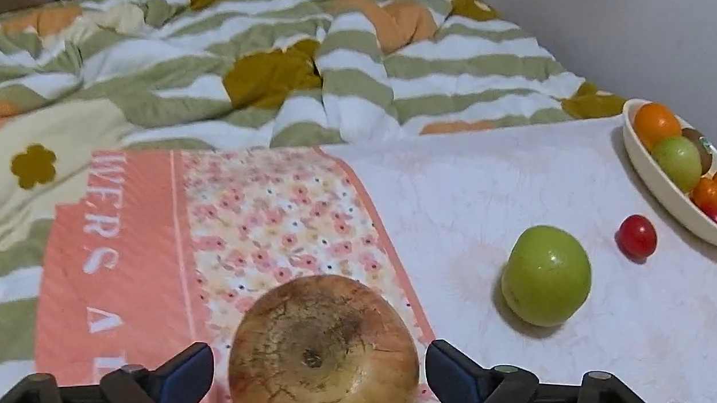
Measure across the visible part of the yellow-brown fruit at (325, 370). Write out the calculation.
Physical span ≈ 6.5 cm
Edges: (228, 359), (418, 382)
Span in the image = √((418 - 228)² + (382 - 359)²) = 191 px
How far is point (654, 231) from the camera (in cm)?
24.8
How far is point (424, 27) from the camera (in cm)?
81.9
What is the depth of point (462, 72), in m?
0.753
